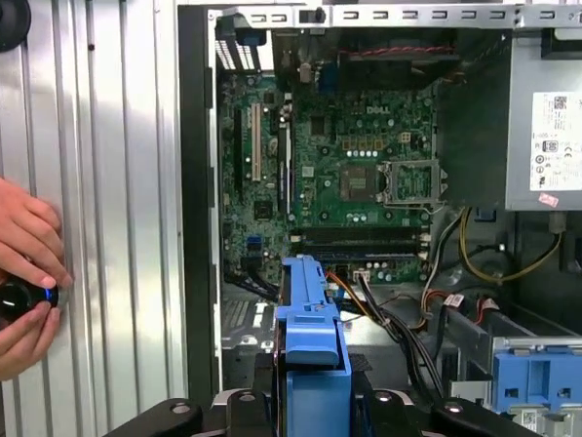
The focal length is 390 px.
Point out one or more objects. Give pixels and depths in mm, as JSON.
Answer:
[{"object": "blue latch", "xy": [544, 376], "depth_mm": 315}, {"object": "small dark knob", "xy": [18, 298], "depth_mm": 421}]

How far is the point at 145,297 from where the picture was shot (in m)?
0.48

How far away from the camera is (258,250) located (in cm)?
45.1

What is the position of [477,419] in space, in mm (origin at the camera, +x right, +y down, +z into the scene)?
(51, 55, 105)

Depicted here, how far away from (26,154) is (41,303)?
182 mm

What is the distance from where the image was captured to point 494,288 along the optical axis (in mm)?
442

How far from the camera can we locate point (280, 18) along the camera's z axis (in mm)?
286

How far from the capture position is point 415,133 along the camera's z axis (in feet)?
1.47

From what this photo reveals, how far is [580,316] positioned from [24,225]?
57.3cm

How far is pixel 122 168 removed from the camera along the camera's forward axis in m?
0.47

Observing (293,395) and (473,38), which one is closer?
(293,395)

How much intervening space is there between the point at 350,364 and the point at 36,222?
0.43 meters

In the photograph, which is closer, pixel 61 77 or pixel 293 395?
pixel 293 395

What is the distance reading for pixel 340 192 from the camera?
0.45 m

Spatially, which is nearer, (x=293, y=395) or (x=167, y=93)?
(x=293, y=395)

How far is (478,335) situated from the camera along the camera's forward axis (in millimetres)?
334

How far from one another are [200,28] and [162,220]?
0.824 ft

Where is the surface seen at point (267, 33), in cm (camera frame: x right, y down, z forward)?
(-2.0, -15.9, 33.4)
